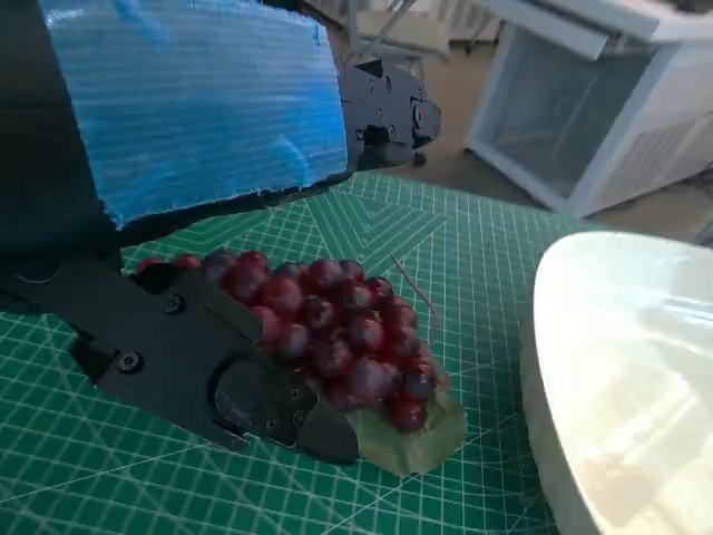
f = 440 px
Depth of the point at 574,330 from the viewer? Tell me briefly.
Depth: 0.277m.
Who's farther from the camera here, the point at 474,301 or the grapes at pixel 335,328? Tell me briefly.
That's the point at 474,301.
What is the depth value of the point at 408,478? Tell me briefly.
Roughly 0.196m from the viewpoint.
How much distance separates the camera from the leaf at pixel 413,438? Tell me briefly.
That's 0.194m.
